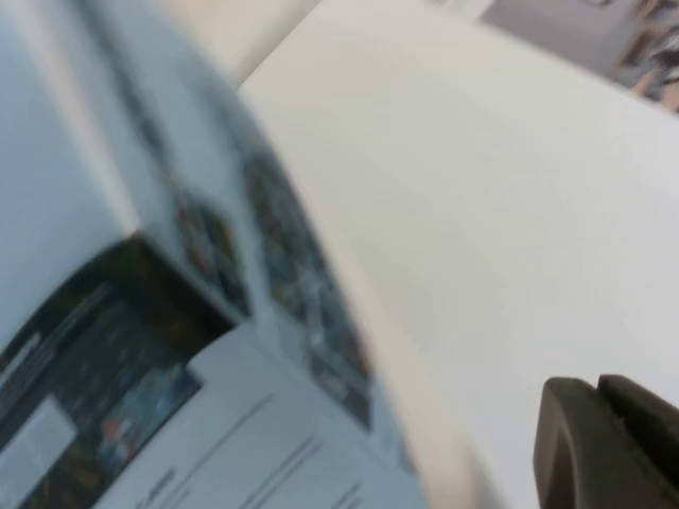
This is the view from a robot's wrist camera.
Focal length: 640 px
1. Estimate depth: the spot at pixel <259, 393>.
About 31.8 cm
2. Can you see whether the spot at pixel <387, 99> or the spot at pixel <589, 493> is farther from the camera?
The spot at pixel <387, 99>
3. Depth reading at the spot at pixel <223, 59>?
About 38.8 cm
